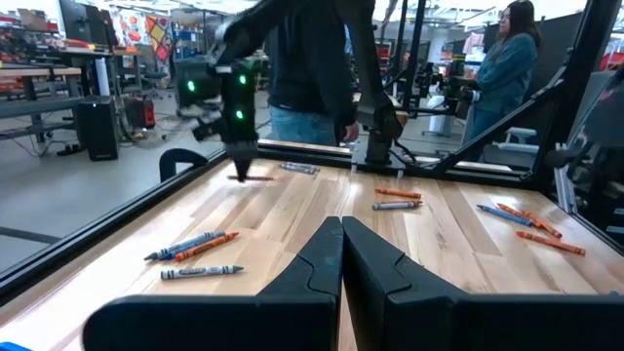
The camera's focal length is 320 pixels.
**What left-right and up-down translation of the end effector aligns it with the orange crayon seen at (193, 252), leaving depth alone? No need to be exact.**
Adjust 166 millimetres to the left and 172 millimetres down.

**Side offset from my fingertips to the blue-grey crayon seen at (170, 274)? No need to be exact.**
176 millimetres to the left or so.

**For a straight-on approach to the grey crayon seen at (209, 235), what lateral and vertical repositioning does the gripper need first? No need to be exact.**
Just 158 millimetres to the left and 170 millimetres down.

**how far ahead along the gripper direction is the blue-grey crayon seen at (170, 274)
No need to be exact.**
It's 203 millimetres.

